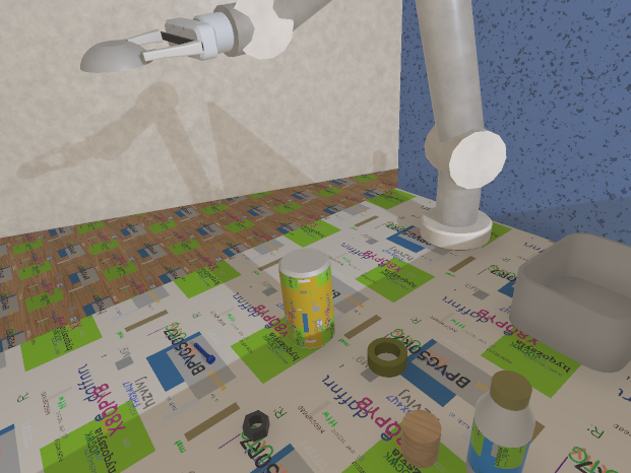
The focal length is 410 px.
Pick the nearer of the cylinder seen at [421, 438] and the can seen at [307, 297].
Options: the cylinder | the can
the cylinder
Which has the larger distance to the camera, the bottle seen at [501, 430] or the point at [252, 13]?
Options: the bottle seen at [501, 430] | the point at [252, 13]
the point at [252, 13]
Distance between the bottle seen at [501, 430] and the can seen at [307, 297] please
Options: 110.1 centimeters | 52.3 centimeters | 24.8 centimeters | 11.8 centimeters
24.8 centimeters
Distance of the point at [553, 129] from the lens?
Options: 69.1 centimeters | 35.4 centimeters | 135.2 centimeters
69.1 centimeters
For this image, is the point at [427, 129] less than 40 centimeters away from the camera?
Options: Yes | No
No
